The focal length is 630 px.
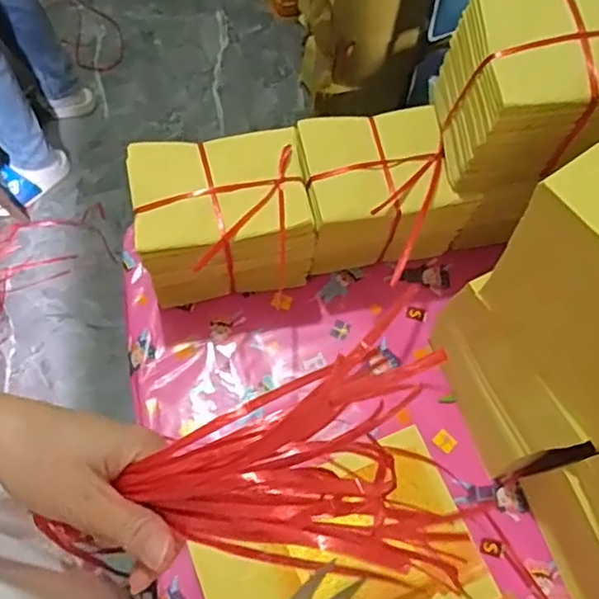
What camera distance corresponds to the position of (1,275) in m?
1.476

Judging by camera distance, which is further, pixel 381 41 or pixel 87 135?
pixel 87 135

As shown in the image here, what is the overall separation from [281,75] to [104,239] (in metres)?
0.649

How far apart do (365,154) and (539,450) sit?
1.028ft

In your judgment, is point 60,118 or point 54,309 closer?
point 54,309

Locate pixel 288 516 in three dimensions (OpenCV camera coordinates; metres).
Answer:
(-0.005, 0.100, 0.289)

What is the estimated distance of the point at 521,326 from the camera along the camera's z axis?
19.75 inches

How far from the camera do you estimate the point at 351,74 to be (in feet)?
4.884

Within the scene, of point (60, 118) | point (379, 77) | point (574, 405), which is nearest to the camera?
point (574, 405)

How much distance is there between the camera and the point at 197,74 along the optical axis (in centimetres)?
168.9

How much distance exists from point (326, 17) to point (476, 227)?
3.096 feet

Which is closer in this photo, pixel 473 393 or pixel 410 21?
pixel 473 393

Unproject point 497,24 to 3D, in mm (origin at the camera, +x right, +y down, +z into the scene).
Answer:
(171, -237, 541)

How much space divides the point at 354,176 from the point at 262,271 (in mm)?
133

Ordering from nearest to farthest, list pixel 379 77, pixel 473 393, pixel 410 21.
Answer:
pixel 473 393 < pixel 410 21 < pixel 379 77

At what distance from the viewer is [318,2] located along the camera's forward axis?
1.448m

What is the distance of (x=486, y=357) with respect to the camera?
0.558 m

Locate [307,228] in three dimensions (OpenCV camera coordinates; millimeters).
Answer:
(7, -65, 580)

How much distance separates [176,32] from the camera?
5.724 ft

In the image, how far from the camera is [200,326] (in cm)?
67.2

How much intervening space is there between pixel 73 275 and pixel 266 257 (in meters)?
1.025

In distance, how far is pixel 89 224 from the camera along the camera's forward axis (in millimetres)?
1543

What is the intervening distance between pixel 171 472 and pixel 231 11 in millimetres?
1749
